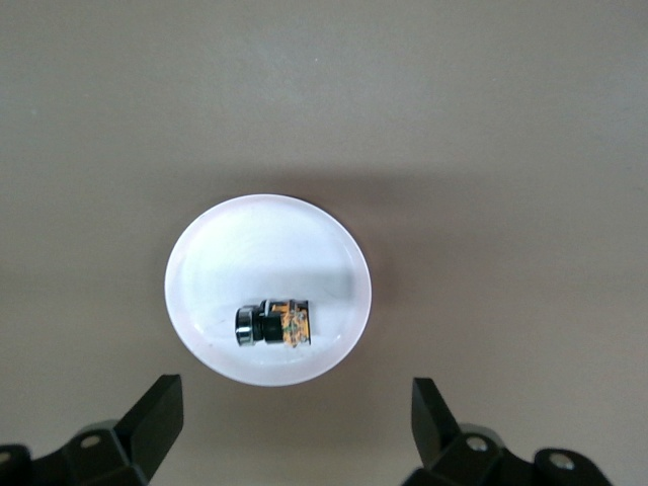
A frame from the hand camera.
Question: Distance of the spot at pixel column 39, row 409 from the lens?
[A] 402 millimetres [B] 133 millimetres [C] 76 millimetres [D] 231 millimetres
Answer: [A]

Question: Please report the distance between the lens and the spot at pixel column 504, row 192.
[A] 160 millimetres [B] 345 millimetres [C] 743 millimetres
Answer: [B]

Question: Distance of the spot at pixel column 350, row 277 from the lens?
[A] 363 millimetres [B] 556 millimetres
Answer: [A]

